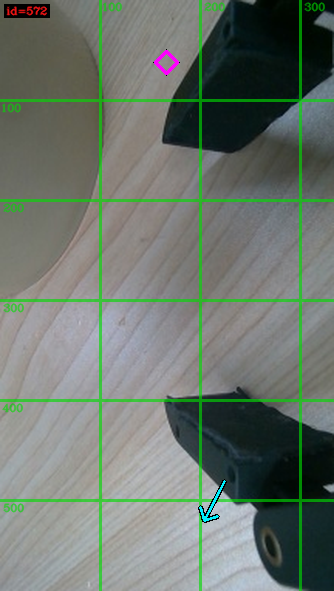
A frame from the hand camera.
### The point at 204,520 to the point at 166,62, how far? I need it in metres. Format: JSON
{"answer_m": 0.152}

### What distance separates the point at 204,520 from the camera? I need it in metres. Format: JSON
{"answer_m": 0.106}

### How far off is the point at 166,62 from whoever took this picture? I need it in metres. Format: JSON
{"answer_m": 0.115}

